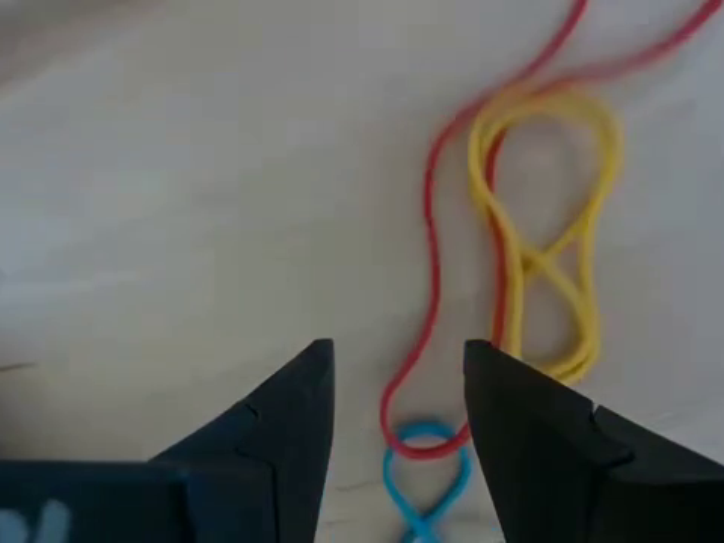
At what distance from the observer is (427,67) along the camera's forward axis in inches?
4.49

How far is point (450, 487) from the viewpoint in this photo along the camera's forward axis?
0.459 feet

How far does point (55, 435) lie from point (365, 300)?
10.8cm

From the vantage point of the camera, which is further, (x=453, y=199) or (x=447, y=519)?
(x=447, y=519)

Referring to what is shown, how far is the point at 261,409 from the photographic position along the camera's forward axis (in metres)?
0.071

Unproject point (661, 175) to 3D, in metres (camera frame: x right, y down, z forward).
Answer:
(0.069, -0.022, 0.116)

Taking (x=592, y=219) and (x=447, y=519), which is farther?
(x=447, y=519)

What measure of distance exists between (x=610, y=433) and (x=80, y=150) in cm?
13.4

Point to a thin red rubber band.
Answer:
(430,227)

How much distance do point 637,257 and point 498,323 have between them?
0.036 m

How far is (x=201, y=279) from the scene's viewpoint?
0.428 ft

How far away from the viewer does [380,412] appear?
0.136 m

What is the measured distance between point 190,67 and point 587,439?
0.115m

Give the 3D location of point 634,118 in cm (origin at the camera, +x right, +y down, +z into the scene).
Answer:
(6.2, -3.5, 11.4)

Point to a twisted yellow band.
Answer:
(549, 240)

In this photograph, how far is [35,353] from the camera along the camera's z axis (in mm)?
140

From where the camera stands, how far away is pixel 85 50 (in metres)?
0.119

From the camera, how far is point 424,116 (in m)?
0.117
